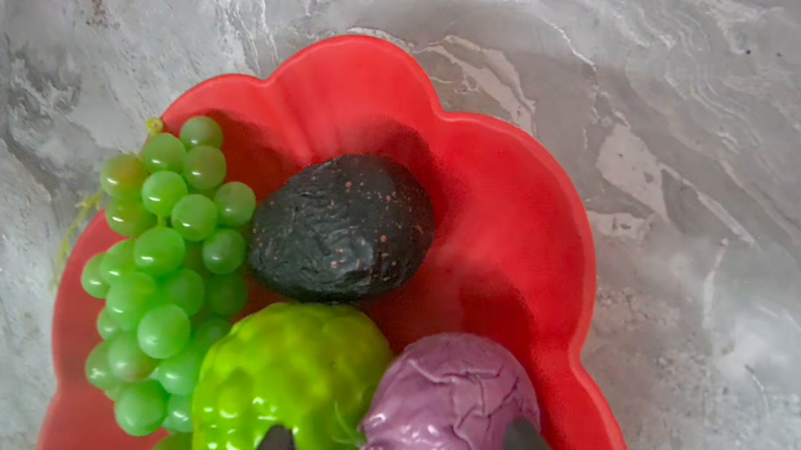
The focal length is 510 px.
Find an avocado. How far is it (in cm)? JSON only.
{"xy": [345, 226], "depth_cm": 18.5}
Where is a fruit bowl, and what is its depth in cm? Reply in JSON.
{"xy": [502, 283], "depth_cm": 19.9}
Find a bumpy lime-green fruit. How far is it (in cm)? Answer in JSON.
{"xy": [299, 362], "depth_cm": 17.2}
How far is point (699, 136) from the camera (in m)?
0.20
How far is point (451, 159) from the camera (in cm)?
19.9
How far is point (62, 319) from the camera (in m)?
0.25
